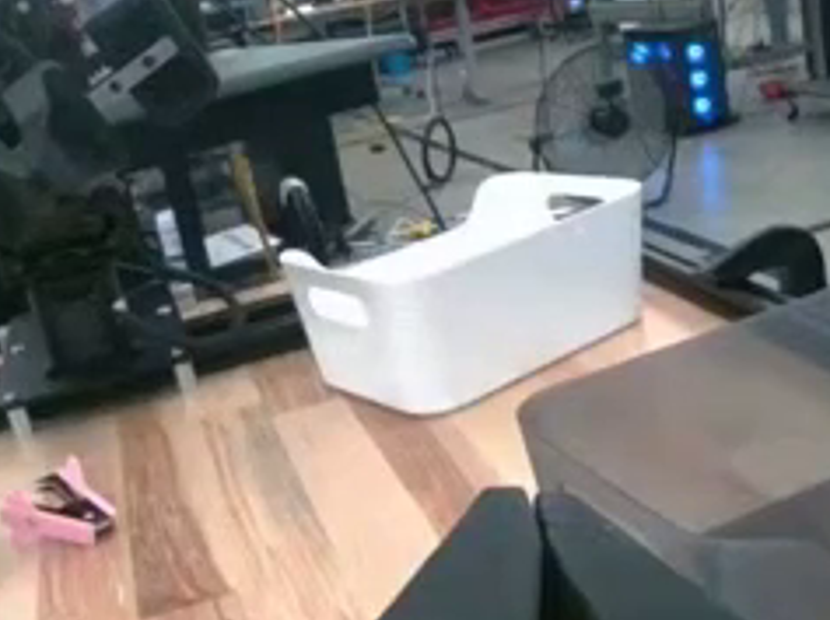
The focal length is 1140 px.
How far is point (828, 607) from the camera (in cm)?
31.3
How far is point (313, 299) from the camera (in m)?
0.660
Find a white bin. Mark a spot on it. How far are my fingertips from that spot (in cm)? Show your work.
Where the fingertips would meet: at (538, 537), depth ~ 10.9 cm
White bin: at (436, 320), depth ~ 59.4 cm
Ahead = object depth - fingertip depth = 59.4 - 10.9 = 48.5 cm
Right of the fingertips ~ -0.6 cm
Down from the fingertips ~ -3.0 cm
Straight-line distance = sqrt(ahead**2 + right**2 + down**2) = sqrt(48.5**2 + (-0.6)**2 + (-3.0)**2) = 48.6 cm
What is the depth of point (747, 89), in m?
4.931
